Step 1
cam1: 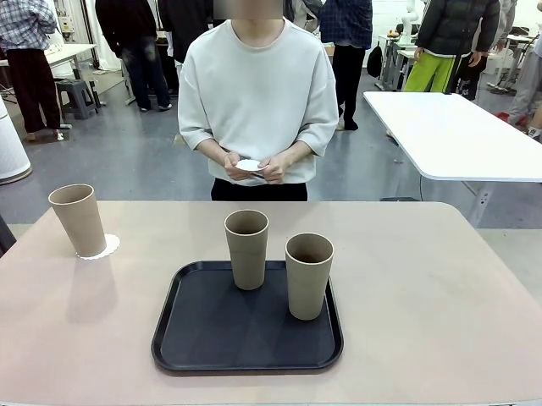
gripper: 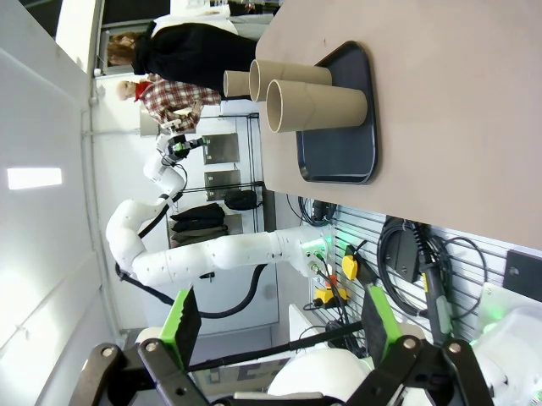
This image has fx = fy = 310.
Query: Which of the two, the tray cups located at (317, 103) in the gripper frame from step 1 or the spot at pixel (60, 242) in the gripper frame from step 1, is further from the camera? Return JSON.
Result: {"value": "spot at pixel (60, 242) in the gripper frame from step 1"}
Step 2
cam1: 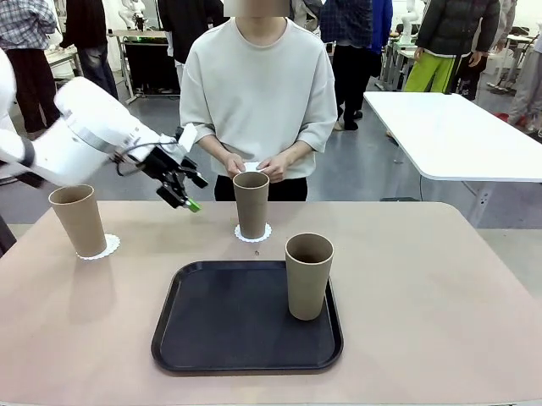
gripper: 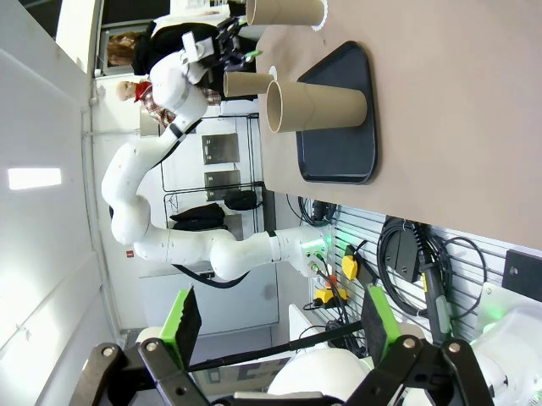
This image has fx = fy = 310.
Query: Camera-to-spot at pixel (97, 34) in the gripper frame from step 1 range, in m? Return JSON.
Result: {"value_m": 3.66}
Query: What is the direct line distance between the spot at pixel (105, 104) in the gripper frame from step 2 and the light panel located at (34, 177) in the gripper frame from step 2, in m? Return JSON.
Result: {"value_m": 2.12}
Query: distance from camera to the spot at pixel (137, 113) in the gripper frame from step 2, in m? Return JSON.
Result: {"value_m": 4.06}
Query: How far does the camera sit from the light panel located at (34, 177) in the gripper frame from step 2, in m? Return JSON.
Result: {"value_m": 2.22}
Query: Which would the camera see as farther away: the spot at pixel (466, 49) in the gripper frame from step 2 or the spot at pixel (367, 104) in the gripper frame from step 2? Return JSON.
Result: {"value": "spot at pixel (367, 104) in the gripper frame from step 2"}
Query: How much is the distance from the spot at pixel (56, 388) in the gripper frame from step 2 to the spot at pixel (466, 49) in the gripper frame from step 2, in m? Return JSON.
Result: {"value_m": 3.20}
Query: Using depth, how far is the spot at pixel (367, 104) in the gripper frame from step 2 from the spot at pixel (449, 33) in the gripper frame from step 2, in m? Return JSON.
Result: {"value_m": 0.21}
